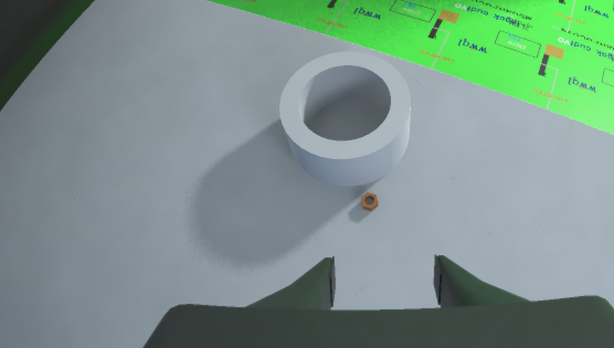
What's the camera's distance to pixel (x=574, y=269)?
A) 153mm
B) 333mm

B) 333mm

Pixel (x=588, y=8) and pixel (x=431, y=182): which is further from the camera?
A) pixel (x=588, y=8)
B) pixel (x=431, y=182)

A) pixel (x=588, y=8)

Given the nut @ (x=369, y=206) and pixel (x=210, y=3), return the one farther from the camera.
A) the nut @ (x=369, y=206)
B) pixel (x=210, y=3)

B) pixel (x=210, y=3)

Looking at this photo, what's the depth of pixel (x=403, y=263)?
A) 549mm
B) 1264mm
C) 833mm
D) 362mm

D) 362mm

